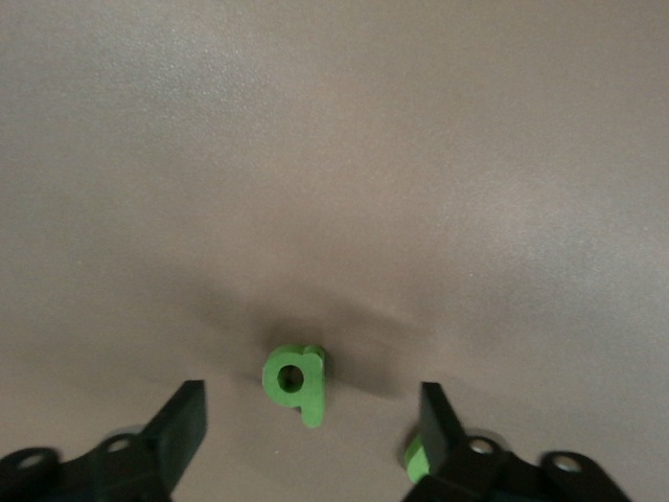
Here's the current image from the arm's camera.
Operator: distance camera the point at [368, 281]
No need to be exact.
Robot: ~0.16 m.
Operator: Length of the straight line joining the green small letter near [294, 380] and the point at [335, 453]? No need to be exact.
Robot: ~0.04 m.
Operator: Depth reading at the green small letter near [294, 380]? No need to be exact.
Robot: ~0.17 m.
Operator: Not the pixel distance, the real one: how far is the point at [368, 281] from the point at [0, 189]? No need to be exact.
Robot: ~0.15 m.
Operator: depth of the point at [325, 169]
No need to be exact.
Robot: ~0.15 m.
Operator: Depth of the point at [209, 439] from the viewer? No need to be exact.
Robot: ~0.17 m.
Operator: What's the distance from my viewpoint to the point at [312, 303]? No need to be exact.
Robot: ~0.16 m.
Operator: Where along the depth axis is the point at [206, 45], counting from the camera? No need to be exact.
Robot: ~0.14 m.
